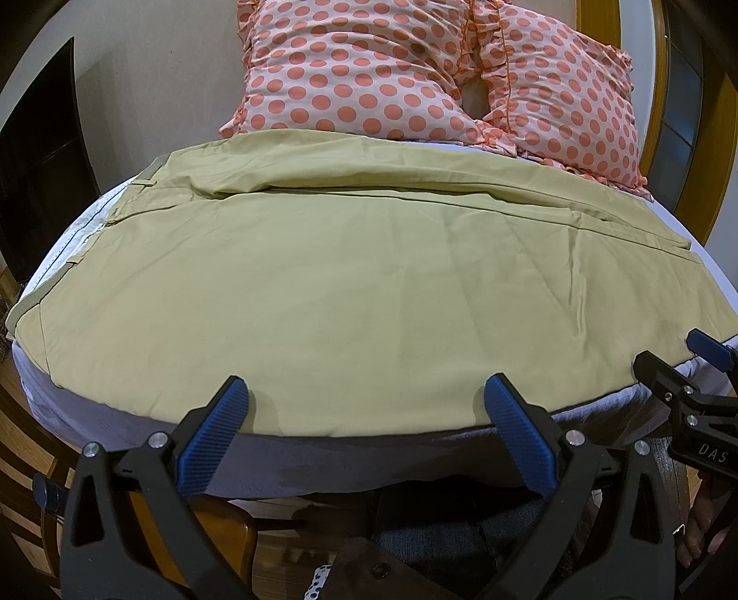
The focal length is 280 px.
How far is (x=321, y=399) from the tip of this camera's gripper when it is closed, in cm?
2.9

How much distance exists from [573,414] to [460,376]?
2.44 inches

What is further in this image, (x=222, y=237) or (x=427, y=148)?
(x=427, y=148)

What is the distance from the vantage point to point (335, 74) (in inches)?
13.18

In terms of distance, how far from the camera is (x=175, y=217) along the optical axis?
0.221 metres

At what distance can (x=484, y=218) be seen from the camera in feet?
0.697

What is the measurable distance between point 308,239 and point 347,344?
0.299 feet

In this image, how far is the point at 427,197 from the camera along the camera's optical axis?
234 mm

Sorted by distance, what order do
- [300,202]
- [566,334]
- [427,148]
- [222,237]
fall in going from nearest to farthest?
[566,334] → [222,237] → [300,202] → [427,148]

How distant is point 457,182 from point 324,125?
0.808 feet

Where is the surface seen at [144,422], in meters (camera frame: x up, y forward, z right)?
(-0.059, 0.097, -0.110)

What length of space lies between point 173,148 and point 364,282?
2.413ft

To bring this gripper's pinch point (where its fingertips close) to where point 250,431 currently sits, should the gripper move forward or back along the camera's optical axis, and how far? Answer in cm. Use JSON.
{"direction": "back", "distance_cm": 3.2}

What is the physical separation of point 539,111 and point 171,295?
57.8 centimetres

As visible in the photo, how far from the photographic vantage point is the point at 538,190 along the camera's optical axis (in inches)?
9.80

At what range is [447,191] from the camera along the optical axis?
24.5 cm

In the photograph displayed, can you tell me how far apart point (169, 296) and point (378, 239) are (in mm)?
144

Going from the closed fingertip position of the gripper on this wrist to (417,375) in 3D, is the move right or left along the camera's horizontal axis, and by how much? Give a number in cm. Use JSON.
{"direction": "right", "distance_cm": 2.1}

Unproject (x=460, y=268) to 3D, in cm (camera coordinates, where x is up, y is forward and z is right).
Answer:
(2.1, 16.6, 5.6)

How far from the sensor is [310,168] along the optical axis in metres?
0.240

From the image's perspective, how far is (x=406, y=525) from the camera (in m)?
0.249

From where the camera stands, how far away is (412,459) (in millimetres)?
109

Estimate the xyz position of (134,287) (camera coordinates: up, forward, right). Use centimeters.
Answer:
(1.1, 15.5, -17.0)

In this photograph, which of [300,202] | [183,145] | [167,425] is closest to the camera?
[167,425]

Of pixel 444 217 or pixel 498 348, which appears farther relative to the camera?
pixel 444 217

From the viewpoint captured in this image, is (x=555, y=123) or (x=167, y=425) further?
(x=555, y=123)

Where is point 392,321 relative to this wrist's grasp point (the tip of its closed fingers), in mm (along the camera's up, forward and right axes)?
(25, 7, 12)
